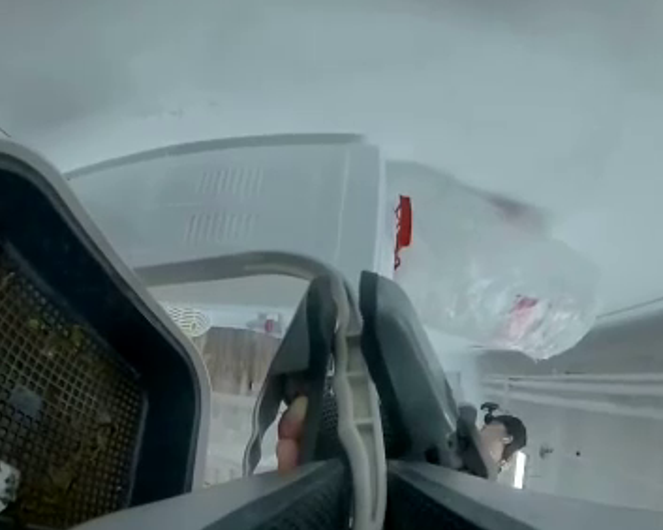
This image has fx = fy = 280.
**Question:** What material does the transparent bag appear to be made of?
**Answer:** Clear, thin plastic

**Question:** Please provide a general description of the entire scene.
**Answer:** The photograph shows a gripper with dark grey fingers in the foreground, beside a dark basket with a mesh bottom on the left. Behind the gripper are a white, box-like object with rows of vent slots and a transparent bag with red markings. A person with dark hair is partly visible in the background at the lower right.

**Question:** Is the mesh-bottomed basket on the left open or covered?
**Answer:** It is open.

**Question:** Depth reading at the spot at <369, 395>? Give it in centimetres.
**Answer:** about 10.1 cm

